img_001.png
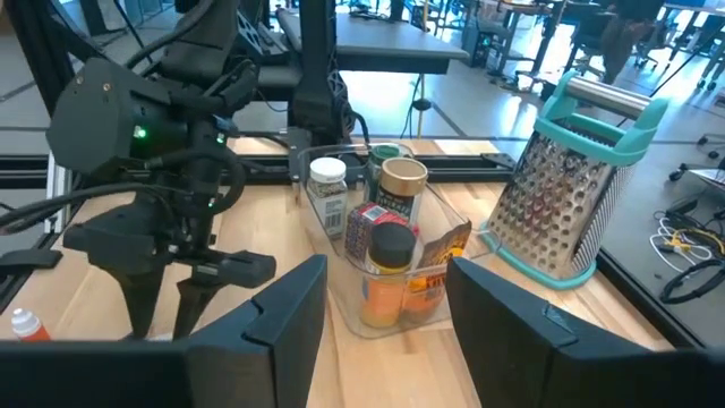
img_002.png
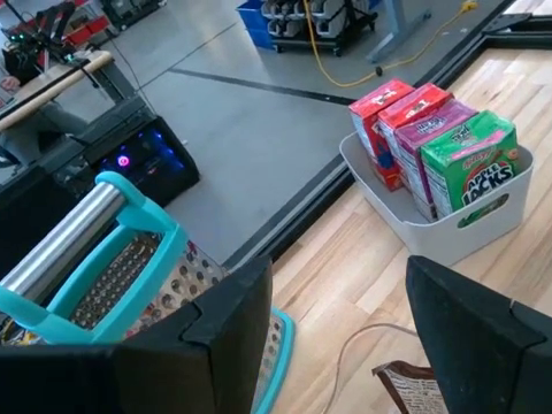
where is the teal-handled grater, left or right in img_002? Left.
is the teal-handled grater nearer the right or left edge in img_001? Right.
